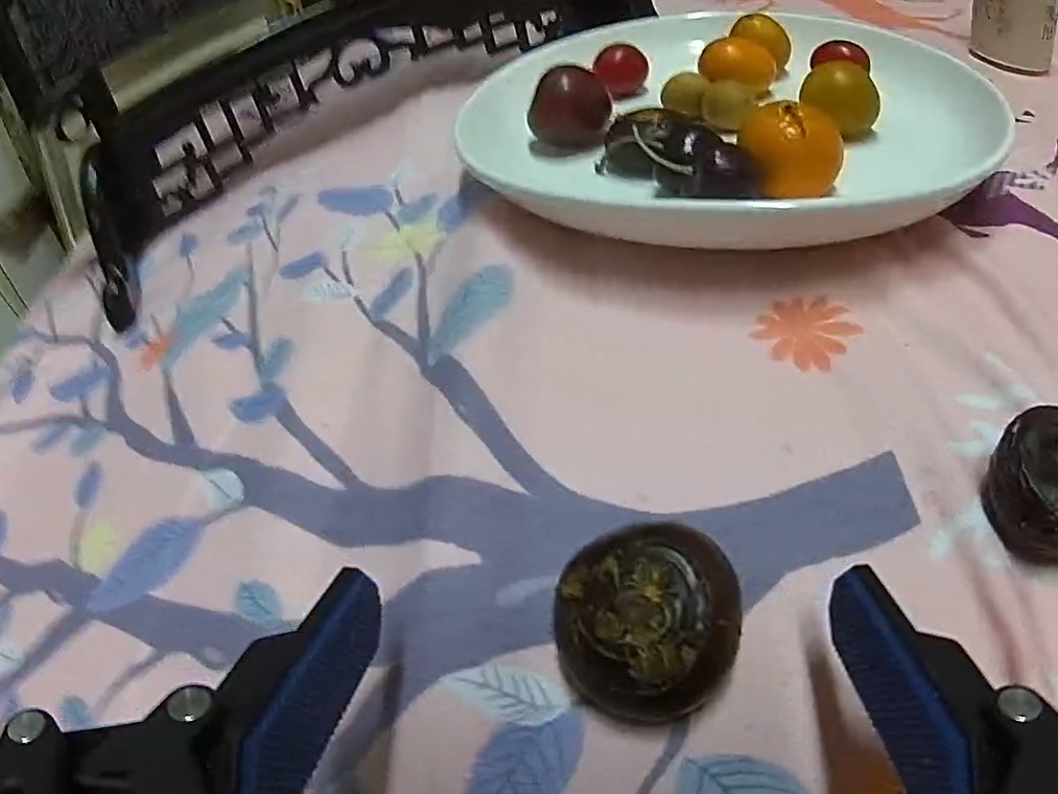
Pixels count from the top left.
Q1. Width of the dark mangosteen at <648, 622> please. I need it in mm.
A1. Around 39 mm

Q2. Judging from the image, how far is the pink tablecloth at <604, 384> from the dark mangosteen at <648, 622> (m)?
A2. Around 0.085 m

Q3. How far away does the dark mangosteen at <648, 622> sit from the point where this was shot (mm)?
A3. Around 119 mm

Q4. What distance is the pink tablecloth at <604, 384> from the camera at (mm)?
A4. Around 189 mm

